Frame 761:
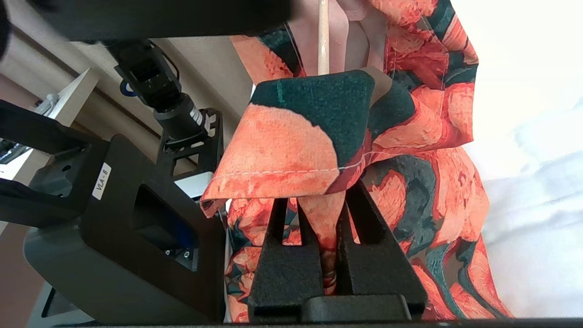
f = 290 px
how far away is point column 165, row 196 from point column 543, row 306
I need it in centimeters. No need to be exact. Approximately 42 cm.
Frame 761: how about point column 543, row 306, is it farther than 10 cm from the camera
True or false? True.
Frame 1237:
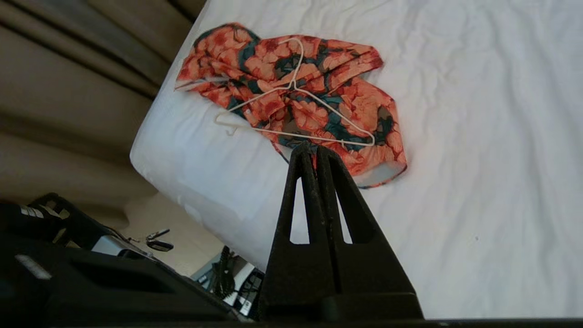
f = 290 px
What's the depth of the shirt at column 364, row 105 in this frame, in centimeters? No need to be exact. Approximately 60 cm.
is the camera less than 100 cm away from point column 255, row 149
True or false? True.
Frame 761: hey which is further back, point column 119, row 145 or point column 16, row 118 Point column 119, row 145.
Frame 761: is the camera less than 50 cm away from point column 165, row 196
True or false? True.
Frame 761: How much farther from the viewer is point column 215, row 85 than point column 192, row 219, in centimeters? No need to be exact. Approximately 64 cm.
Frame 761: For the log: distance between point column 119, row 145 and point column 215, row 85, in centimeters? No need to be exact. Approximately 80 cm.
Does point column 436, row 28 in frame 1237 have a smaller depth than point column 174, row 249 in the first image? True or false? False.
